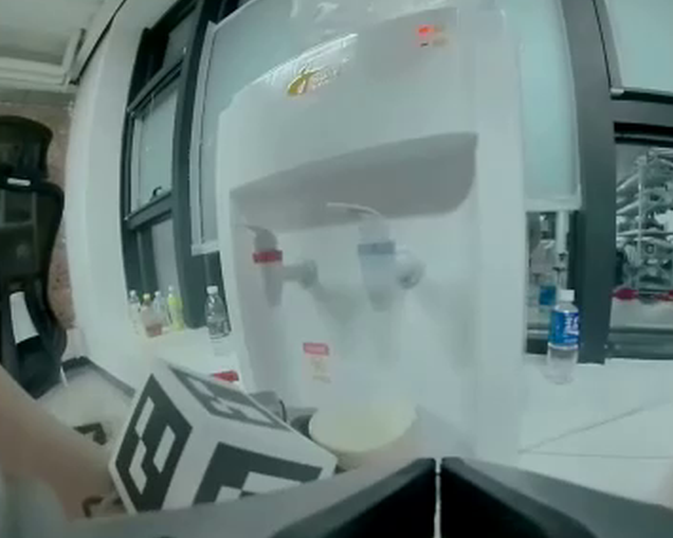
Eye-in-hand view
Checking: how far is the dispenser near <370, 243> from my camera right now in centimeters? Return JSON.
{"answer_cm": 18.1}
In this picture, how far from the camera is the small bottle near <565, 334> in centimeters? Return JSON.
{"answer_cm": 42.2}
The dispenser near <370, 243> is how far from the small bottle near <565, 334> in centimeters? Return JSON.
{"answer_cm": 49.5}
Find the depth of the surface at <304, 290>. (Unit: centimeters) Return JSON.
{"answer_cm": 28.7}
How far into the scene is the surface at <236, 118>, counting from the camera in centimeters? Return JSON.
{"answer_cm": 28.6}
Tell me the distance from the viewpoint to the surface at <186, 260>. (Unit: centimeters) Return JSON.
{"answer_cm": 143.7}
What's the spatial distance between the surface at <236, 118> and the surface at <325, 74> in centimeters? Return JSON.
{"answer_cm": 11.2}
